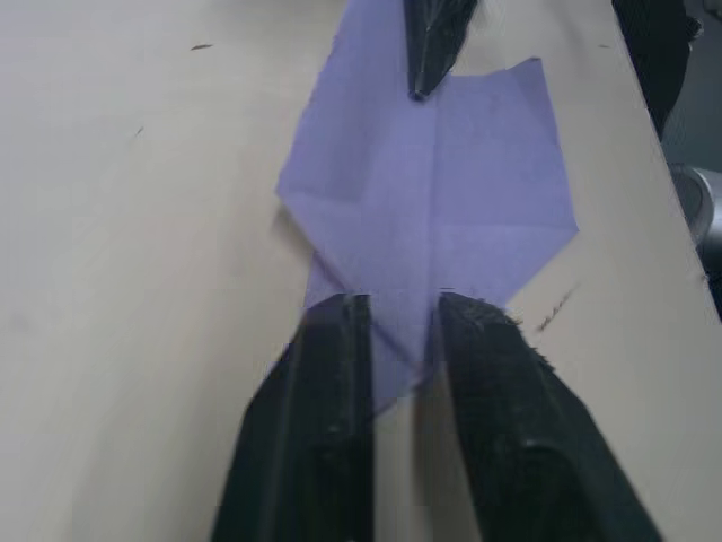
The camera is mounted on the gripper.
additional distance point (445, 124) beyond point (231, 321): 2.1 centimetres
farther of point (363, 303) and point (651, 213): point (651, 213)
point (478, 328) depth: 7.6 centimetres
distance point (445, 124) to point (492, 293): 5.5 centimetres
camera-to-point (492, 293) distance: 10.7 centimetres
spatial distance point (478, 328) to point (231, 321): 6.3 centimetres
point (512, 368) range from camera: 6.7 centimetres
